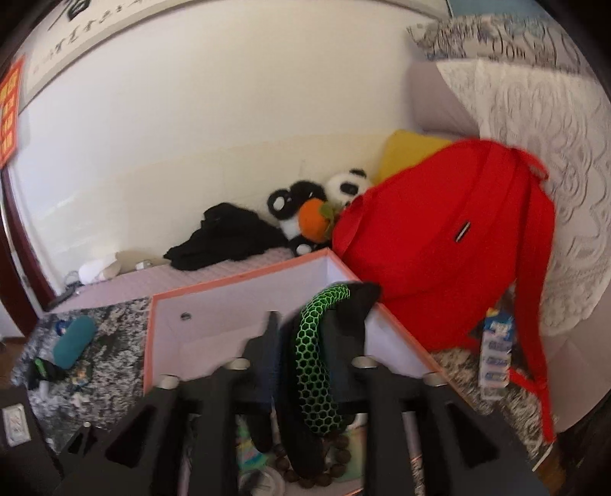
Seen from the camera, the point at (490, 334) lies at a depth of 29.7 centimetres.
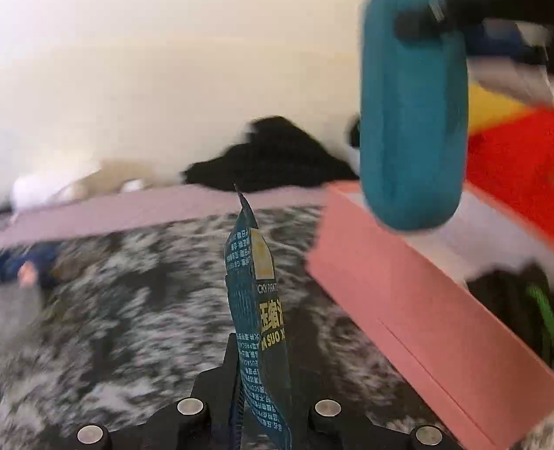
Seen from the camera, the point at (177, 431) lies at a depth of 6.2 centimetres.
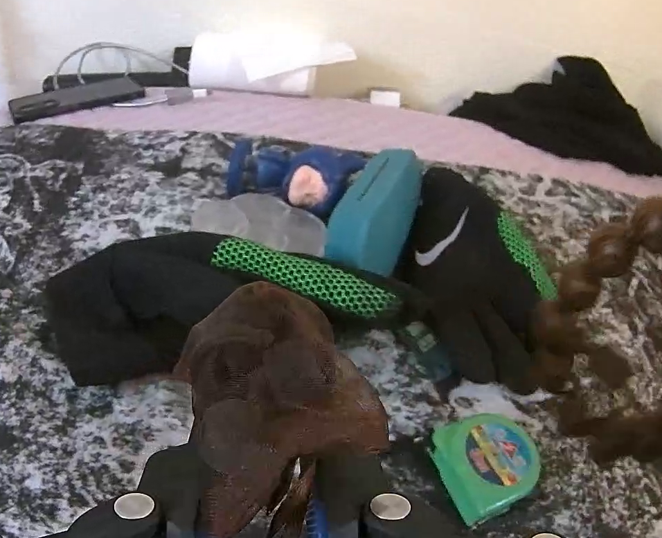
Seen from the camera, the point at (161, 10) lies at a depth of 61.1 centimetres.
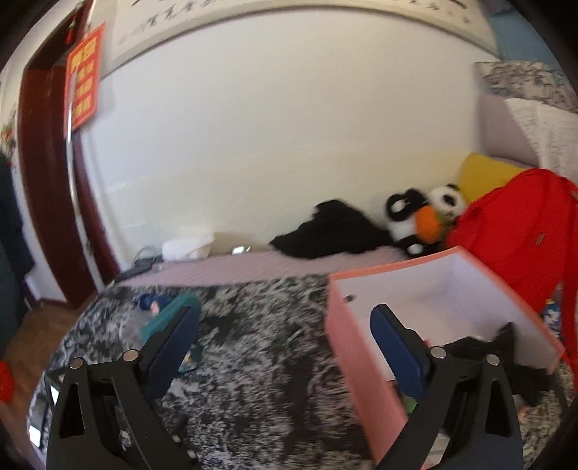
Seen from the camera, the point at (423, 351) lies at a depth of 6.7 centimetres.
